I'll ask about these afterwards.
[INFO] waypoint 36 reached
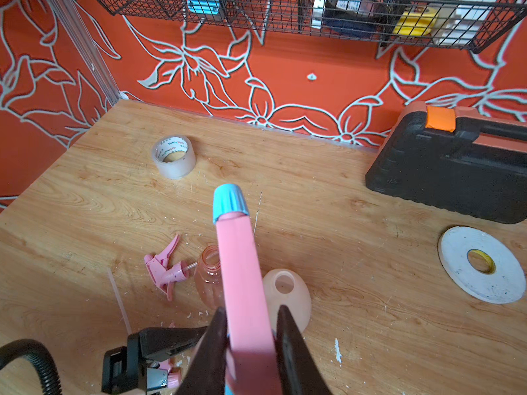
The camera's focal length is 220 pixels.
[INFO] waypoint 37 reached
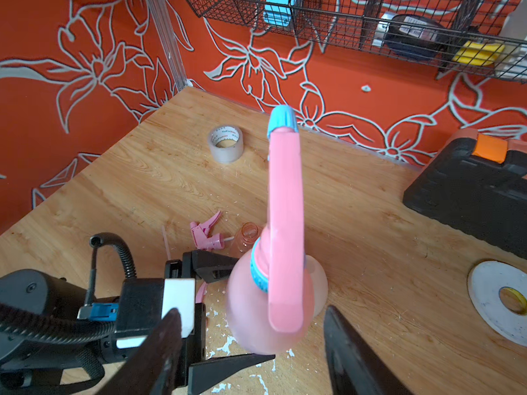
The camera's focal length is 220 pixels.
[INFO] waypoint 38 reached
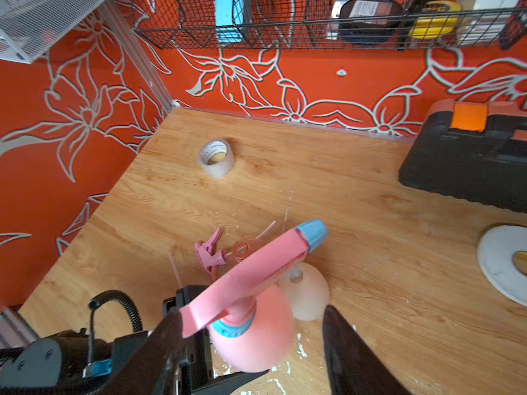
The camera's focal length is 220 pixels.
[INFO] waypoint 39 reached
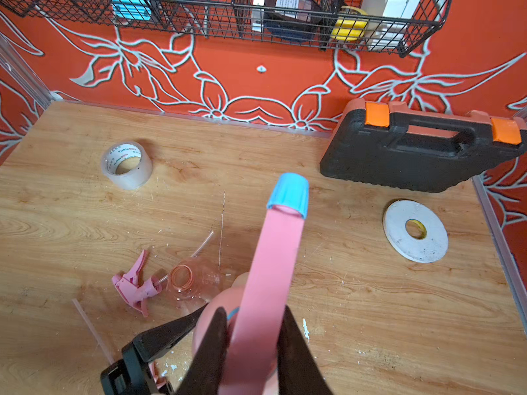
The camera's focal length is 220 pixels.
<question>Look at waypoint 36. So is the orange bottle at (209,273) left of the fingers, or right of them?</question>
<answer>Left</answer>
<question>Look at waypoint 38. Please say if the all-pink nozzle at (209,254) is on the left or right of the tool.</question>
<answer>Left</answer>
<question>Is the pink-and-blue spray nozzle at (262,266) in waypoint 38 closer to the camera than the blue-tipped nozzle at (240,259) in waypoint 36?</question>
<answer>No</answer>
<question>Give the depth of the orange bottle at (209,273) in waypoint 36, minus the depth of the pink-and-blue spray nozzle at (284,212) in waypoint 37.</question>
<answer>20 centimetres</answer>
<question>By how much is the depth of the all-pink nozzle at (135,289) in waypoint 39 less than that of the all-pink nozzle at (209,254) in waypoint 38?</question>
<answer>10 centimetres</answer>
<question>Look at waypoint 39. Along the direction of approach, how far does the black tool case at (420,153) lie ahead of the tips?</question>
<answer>30 centimetres</answer>
